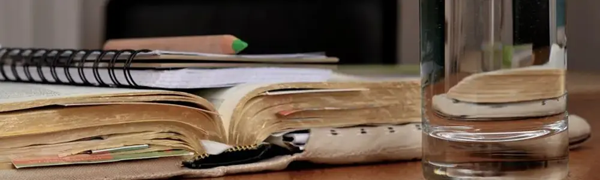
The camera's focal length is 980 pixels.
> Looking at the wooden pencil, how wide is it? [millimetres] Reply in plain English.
The true width of the wooden pencil is 10 mm.
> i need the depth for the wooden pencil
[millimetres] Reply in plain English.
From the viewpoint of this photo, the wooden pencil is 665 mm away.
